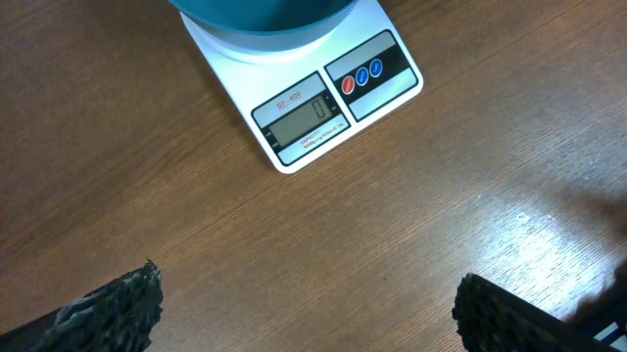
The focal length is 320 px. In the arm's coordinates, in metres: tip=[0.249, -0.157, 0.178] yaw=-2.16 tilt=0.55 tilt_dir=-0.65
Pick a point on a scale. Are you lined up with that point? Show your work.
Scale: pixel (312, 92)
Going straight down, the gripper lands at: (305, 233)
Gap right in the image ≈ 0.005 m
Gap up in the image ≈ 0.121 m
Image right, in the arm's axes = (cos(yaw), sin(yaw)) = (cos(-2.16), sin(-2.16)) = (-0.556, -0.831)
Image up, in the arm's axes = (-sin(yaw), cos(yaw)) = (0.831, -0.556)
Move = gap right × image right + gap up × image up = 0.005 × (-0.556, -0.831) + 0.121 × (0.831, -0.556) = (0.098, -0.071) m
Target = tip + move = (0.249, -0.157) + (0.098, -0.071) = (0.347, -0.228) m
Distance to move = √(0.098² + (-0.071)²) = 0.121 m
Lined up (within 0.02 m)? 0.121 ≥ 0.02, so no
